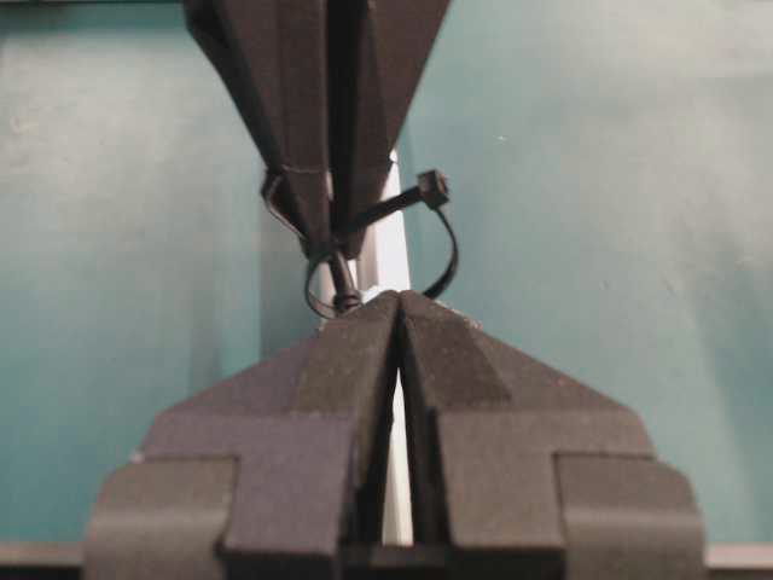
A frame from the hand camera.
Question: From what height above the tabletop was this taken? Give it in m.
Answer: 0.250 m.

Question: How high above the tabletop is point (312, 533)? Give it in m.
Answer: 0.192 m.

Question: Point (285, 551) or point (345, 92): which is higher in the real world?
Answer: Point (285, 551).

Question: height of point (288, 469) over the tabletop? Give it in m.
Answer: 0.188 m.

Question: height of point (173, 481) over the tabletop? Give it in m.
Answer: 0.188 m.

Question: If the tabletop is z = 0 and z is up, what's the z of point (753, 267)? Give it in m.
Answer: 0.000 m.

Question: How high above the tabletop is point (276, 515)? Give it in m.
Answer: 0.190 m.

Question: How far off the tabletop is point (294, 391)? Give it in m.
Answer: 0.177 m.

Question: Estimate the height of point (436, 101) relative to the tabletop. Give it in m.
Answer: 0.000 m.

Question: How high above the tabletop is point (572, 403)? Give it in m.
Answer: 0.183 m.

